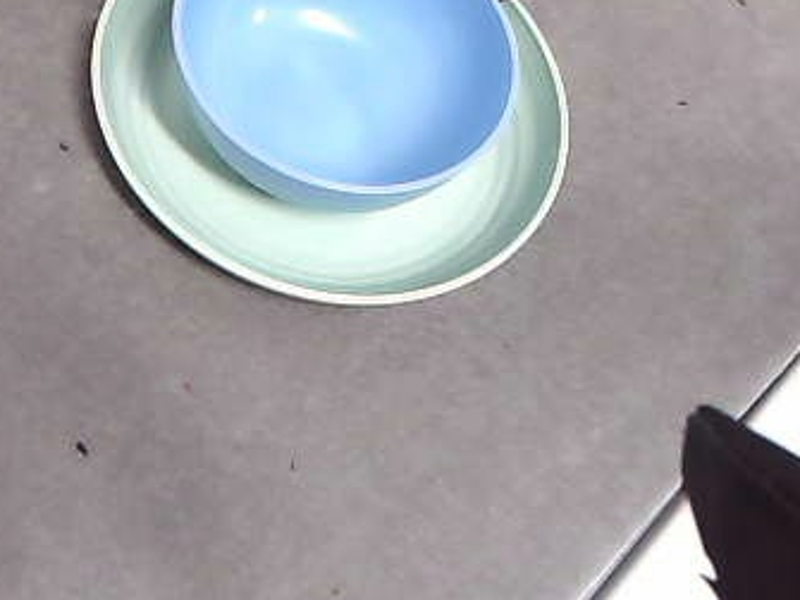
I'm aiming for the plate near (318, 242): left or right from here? right
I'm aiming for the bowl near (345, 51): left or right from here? right
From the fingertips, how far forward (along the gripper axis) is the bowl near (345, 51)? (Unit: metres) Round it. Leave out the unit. 0.36
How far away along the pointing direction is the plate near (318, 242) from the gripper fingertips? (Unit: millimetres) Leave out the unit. 288
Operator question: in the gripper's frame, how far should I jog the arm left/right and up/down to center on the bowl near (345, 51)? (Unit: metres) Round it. 0.02 right, then 0.04 down
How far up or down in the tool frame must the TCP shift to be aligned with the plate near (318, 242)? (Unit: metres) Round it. 0.10 down
